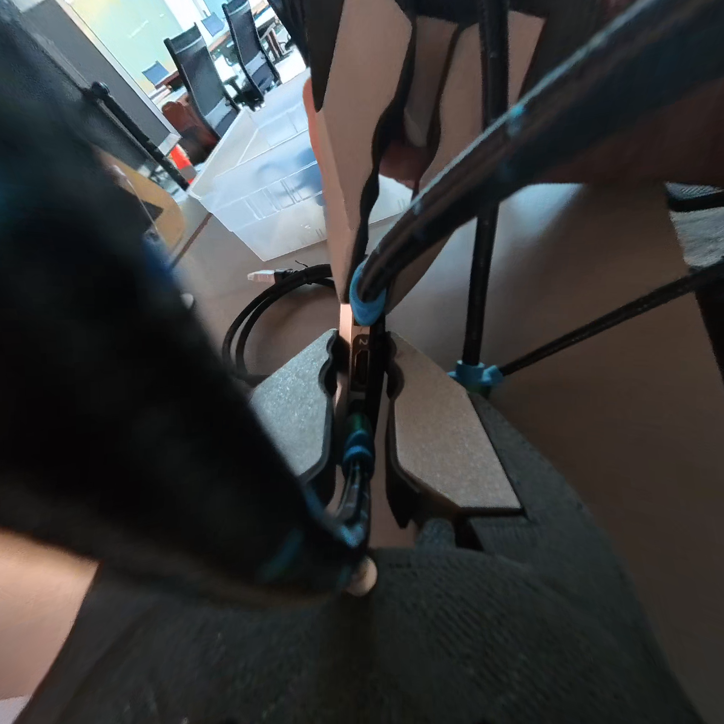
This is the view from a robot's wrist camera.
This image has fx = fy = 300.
The estimated distance from the surface at <16, 702> to the switch @ <358, 360> is 27.4 cm.
The 3D distance between the surface at <718, 589> and the surface at <444, 291> comes to 19.4 cm.
Between the switch @ <358, 360> and the tabletop @ <548, 313>, the nearer to the camera turns out to be the switch.
For the surface at <444, 291> versus the surface at <177, 125>, the deeper object is the surface at <177, 125>.
Measured in 3D, the distance from the tabletop @ <548, 313> to the surface at <49, 688> is 22.9 cm.
